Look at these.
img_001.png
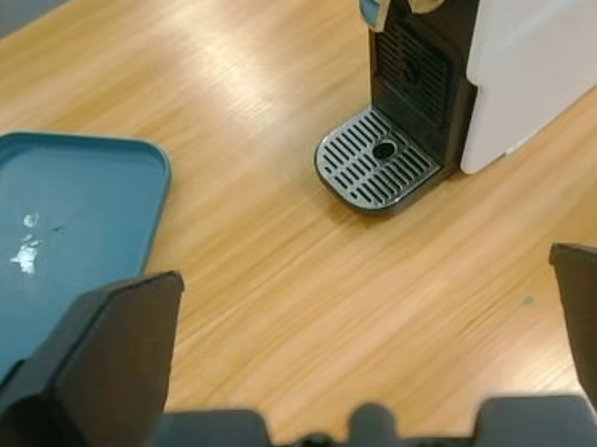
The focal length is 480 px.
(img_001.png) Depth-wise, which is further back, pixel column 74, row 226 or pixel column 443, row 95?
pixel column 74, row 226
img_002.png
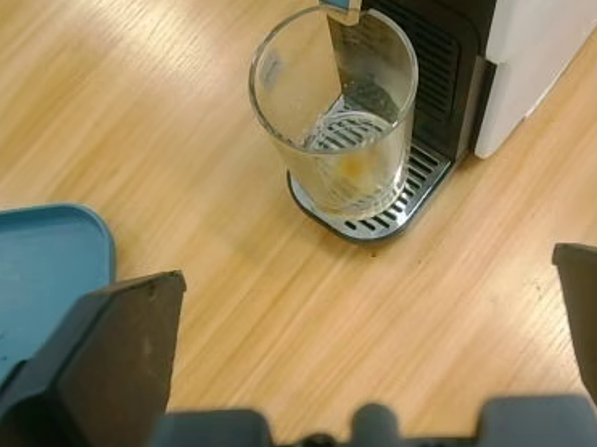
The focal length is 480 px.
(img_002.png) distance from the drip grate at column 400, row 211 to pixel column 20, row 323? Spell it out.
twenty-five centimetres
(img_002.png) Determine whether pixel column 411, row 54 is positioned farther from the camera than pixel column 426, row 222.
no
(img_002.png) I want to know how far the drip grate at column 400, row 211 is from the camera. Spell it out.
twenty-eight centimetres
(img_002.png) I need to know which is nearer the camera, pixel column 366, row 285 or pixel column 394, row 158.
pixel column 394, row 158
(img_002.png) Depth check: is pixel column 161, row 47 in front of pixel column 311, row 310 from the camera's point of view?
no
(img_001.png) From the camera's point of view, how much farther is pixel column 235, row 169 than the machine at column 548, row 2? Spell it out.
fifteen centimetres
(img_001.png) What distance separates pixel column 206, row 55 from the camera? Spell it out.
fifty centimetres
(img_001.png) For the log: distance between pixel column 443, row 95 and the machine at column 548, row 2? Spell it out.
seven centimetres
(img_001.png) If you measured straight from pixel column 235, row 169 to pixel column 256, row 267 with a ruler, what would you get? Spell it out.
nine centimetres
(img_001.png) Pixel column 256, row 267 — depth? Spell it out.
thirty-eight centimetres
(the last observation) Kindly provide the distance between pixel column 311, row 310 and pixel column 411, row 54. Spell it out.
fifteen centimetres
